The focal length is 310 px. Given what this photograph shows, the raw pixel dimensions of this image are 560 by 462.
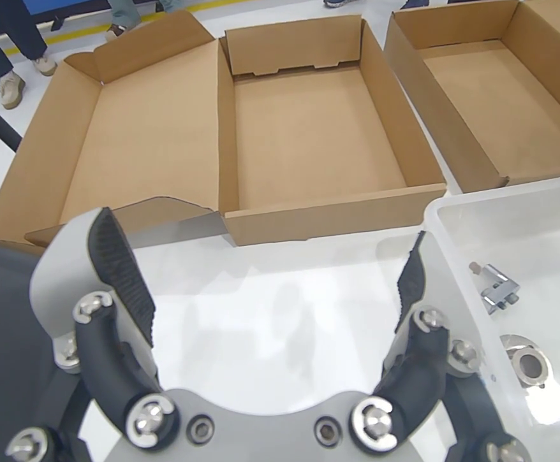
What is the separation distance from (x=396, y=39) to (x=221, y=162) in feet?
1.088

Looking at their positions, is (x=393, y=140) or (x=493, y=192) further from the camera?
(x=393, y=140)

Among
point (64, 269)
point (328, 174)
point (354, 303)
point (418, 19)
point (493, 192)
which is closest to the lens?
point (64, 269)

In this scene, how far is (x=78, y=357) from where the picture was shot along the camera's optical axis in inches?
2.92

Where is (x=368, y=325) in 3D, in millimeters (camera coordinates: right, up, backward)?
(83, -89, -298)

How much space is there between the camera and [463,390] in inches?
3.29

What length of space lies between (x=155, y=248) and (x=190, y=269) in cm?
5.2

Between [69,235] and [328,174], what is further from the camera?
[328,174]

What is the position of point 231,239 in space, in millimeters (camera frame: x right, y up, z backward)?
(-54, -10, -341)

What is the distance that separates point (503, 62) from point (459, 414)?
58.5 cm

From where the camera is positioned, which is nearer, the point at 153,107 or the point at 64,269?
the point at 64,269

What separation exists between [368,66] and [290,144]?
168 mm

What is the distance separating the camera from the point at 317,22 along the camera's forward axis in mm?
433

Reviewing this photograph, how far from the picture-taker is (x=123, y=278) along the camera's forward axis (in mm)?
99

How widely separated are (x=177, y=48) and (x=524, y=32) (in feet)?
1.718

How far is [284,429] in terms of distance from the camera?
6.3cm

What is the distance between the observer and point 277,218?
0.294 meters

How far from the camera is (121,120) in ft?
1.282

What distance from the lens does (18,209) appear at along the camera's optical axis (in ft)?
0.973

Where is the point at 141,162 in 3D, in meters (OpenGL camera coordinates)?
(-0.165, 0.082, -0.347)

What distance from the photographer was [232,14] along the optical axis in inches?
61.48

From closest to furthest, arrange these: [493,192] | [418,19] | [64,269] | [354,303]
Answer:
[64,269]
[493,192]
[354,303]
[418,19]

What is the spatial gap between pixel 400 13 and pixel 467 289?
0.429 m
